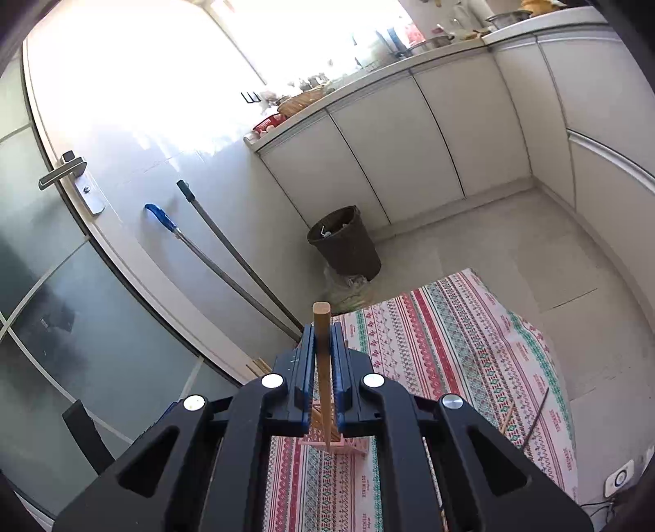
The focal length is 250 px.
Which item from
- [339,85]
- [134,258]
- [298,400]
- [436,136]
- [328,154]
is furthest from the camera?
[339,85]

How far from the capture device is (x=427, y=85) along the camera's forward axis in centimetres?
76.0

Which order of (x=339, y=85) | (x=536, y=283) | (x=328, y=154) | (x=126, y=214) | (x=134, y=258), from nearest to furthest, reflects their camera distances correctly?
1. (x=134, y=258)
2. (x=126, y=214)
3. (x=536, y=283)
4. (x=328, y=154)
5. (x=339, y=85)

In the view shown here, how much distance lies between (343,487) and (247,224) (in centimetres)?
89.5

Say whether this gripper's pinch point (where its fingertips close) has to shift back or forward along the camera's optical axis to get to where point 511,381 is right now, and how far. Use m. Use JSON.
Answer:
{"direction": "forward", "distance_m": 0.162}

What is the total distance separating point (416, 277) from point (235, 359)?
0.767m

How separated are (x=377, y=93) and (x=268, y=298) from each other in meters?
0.934

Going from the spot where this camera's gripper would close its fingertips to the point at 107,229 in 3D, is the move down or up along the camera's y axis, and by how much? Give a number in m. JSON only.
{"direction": "up", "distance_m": 0.121}

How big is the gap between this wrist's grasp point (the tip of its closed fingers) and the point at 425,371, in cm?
35.6

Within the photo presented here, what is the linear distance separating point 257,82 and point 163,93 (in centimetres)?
93.3

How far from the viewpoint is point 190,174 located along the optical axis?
2.444ft

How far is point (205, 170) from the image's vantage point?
0.809m

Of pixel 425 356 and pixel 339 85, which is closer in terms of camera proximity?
pixel 425 356

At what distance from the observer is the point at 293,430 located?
6.4 centimetres

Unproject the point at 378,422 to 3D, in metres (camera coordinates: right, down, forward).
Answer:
(0.016, 0.044, 0.062)

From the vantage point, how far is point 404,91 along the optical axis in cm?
80.3

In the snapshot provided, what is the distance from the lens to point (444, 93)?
0.762 meters

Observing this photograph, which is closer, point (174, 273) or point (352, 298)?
point (174, 273)

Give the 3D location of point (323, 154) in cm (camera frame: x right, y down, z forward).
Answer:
(0.0, -53.0, 106.5)

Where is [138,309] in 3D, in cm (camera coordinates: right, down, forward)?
(-37.8, 8.0, 41.1)

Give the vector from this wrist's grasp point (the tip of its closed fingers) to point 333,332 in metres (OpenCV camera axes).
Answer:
(0.003, -0.007, -0.012)

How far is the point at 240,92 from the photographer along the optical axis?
1.142 m

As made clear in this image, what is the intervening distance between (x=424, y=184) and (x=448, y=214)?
20.7cm

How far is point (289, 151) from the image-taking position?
1.086 meters

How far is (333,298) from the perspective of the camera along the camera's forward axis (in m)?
1.129

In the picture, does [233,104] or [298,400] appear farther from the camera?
[233,104]

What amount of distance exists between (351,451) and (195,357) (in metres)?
0.386
